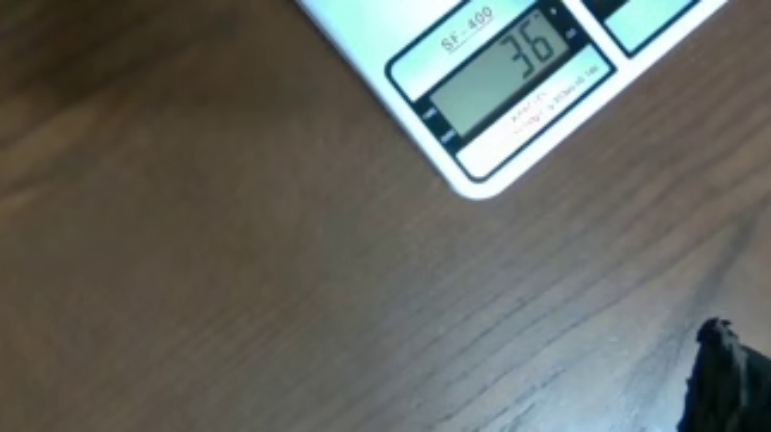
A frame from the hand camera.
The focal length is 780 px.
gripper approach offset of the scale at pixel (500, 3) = 20 centimetres
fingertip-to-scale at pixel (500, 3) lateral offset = 6 centimetres to the right
